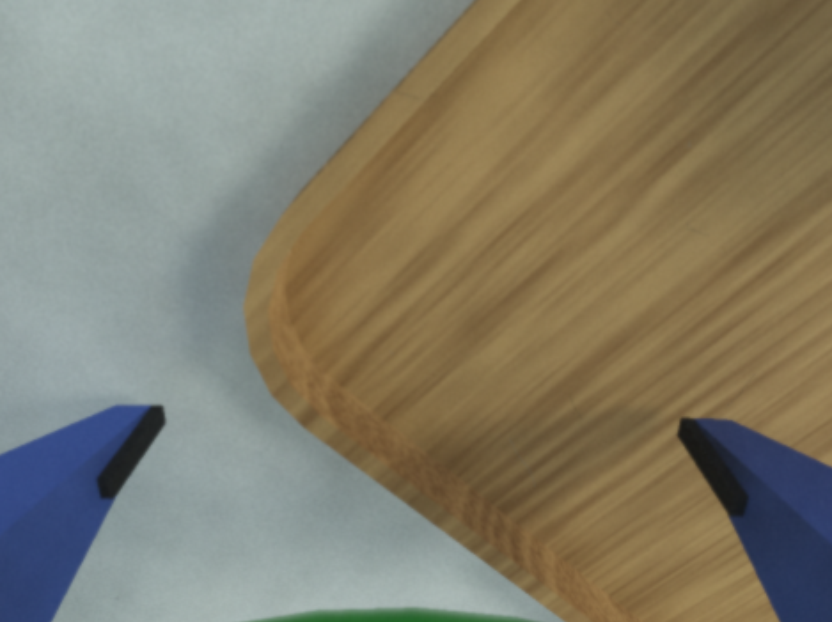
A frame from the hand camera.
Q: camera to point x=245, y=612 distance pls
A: 12.9 centimeters
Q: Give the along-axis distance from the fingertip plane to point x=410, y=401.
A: 0.6 centimeters
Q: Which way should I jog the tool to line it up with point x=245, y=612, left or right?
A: left
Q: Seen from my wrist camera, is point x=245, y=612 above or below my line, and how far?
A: 6.2 centimeters down
